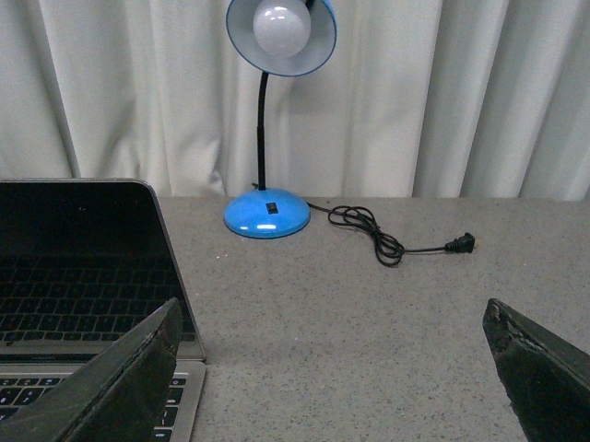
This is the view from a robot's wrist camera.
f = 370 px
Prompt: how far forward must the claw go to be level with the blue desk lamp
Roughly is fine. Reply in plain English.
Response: 13 inches forward.

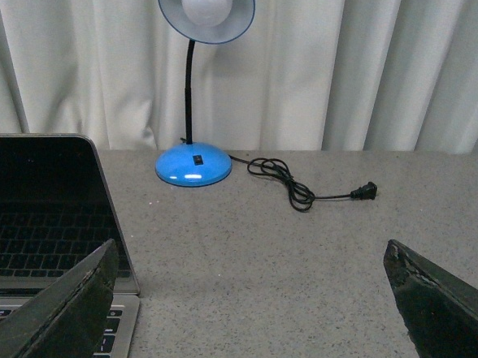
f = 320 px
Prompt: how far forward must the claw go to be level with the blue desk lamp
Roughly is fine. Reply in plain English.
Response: 13 inches forward.

